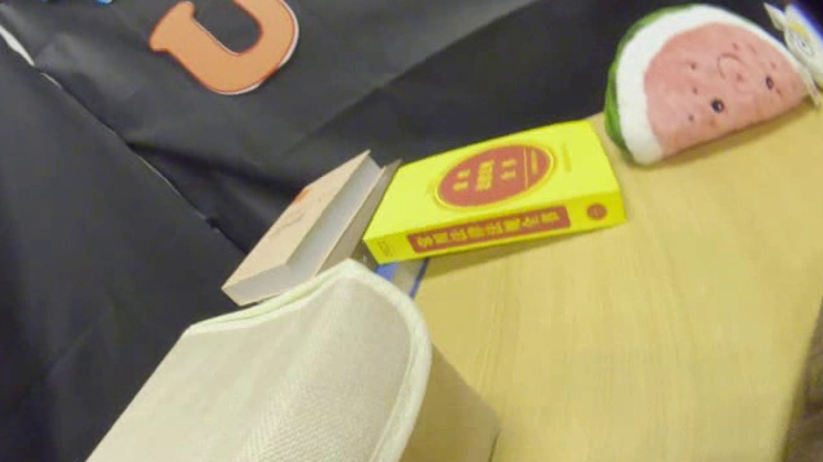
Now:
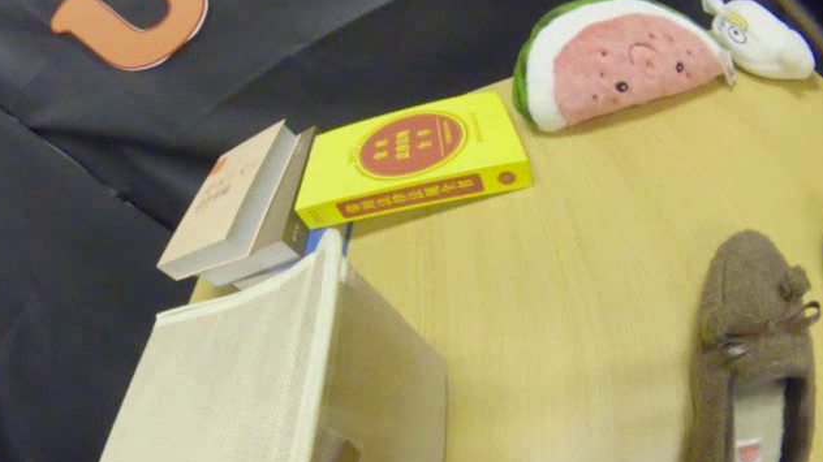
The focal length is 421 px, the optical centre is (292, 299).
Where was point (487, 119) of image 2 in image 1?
[578, 149]
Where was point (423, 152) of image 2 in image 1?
[506, 183]
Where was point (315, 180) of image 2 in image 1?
[390, 210]
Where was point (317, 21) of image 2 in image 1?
[408, 49]
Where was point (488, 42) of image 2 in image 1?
[575, 74]
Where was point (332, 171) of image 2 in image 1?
[409, 201]
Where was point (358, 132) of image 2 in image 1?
[442, 163]
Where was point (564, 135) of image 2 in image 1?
[662, 167]
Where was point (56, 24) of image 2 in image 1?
[155, 41]
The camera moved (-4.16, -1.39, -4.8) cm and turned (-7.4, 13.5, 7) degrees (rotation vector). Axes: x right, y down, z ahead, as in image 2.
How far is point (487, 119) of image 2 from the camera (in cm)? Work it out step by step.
In image 1: (578, 149)
Lens distortion: too large to triangulate
Estimated depth ≈ 40.6 cm
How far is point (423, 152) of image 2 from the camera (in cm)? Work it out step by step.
In image 1: (506, 183)
Lens distortion: too large to triangulate
Estimated depth ≈ 42.7 cm
